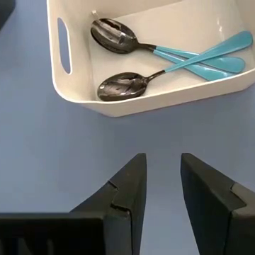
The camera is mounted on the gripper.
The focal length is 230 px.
Q1. What's the camera depth reading for the spot at pixel 86,123?
A1. Looks like 271 mm.

Q2. Distance from the spot at pixel 217,217 to the spot at pixel 242,78?
A2. It comes to 157 mm.

Q3. Estimate depth: the spot at pixel 44,160.
A3. Approximately 274 mm.

Q4. how much behind the spot at pixel 217,217 is the spot at pixel 242,78
A4. Something like 122 mm.

